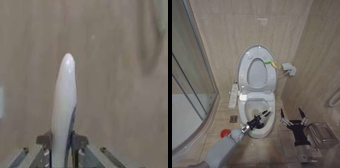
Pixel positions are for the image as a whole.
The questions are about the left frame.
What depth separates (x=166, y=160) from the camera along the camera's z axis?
1.958 feet

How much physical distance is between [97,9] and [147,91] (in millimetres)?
233

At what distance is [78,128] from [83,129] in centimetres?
1.4

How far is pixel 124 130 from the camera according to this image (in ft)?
2.091

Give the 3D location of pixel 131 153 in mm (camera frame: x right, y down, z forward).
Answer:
(123, 140, 629)

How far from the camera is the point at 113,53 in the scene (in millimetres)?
660

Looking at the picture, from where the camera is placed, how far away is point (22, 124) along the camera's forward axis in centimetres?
76.1

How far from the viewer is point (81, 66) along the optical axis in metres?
0.695

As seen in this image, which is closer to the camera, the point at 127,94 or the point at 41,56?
the point at 127,94

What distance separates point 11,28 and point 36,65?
16.6cm

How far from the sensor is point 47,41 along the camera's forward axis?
74.5cm

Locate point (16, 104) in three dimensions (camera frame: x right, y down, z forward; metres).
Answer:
(-0.244, 0.055, 0.775)

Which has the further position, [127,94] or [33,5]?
[33,5]

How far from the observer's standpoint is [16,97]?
2.554ft

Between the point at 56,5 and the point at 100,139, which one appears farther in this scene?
the point at 56,5

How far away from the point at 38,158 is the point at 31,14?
0.686 m

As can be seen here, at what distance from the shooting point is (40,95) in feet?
2.435
